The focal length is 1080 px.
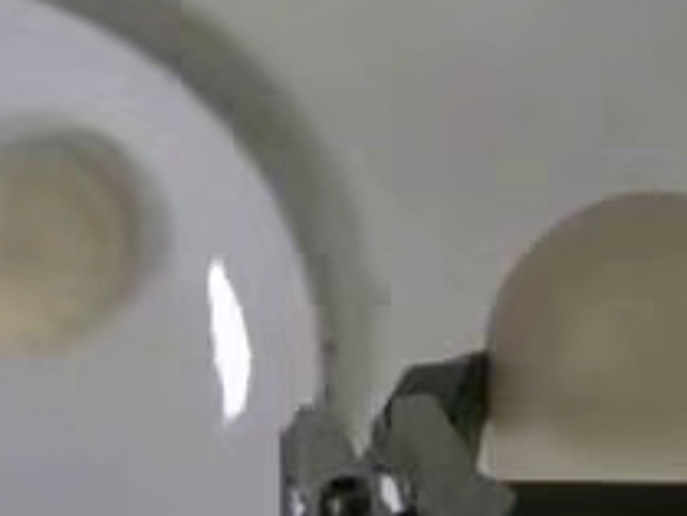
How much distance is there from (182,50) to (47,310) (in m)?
0.125

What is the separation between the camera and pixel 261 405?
0.530 m

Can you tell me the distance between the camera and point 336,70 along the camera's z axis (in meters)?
0.506

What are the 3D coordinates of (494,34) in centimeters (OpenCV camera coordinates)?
(7.2, -10.6, 50.8)

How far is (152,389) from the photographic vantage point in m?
0.524

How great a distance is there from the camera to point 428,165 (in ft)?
1.702

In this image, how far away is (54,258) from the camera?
506 millimetres

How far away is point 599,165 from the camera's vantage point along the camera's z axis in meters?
0.526

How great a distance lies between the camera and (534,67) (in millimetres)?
513

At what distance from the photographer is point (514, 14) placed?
507 millimetres

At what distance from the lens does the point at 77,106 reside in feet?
1.576

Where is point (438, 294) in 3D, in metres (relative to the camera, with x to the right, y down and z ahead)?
(0.048, 0.017, 0.533)

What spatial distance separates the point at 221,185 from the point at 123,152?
44 mm

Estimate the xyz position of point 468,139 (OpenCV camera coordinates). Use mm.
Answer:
(60, -57, 518)

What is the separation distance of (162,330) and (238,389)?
43mm

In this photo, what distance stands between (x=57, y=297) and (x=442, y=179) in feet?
0.570
